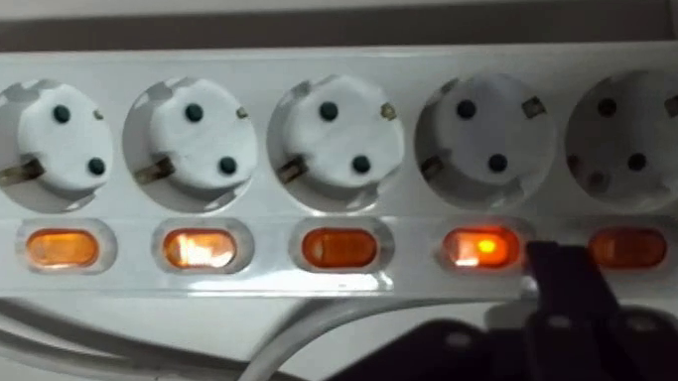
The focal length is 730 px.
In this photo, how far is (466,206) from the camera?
209 mm

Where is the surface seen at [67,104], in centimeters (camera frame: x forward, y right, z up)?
(23.8, -8.3, 2.6)

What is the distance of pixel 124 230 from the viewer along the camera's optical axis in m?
0.227

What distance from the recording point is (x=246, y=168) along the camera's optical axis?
23.2 centimetres

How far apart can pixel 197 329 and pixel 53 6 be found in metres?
0.121

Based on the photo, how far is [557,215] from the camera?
0.667ft

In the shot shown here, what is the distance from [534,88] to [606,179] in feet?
0.131

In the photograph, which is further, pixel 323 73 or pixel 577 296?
pixel 323 73

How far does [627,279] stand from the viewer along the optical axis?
0.203 metres

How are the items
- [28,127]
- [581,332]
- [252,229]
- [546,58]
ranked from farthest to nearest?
[28,127]
[252,229]
[546,58]
[581,332]

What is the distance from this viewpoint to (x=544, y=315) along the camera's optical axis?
12.7 cm

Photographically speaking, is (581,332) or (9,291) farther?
(9,291)

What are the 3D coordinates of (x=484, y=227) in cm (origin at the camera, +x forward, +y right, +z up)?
(20.8, 4.2, -1.1)

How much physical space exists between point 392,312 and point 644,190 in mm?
99

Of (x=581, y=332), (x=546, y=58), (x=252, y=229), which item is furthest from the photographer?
(x=252, y=229)

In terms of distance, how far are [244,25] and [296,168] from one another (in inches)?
2.36

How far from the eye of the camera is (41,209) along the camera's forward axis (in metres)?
0.230

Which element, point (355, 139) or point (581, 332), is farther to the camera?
point (355, 139)

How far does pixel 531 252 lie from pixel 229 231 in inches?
3.81

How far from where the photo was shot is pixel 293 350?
0.250 m

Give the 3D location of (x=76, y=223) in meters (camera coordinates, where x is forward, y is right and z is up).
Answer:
(0.229, -0.077, -0.010)

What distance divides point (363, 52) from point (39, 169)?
11.3 cm

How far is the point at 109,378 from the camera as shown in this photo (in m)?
0.270
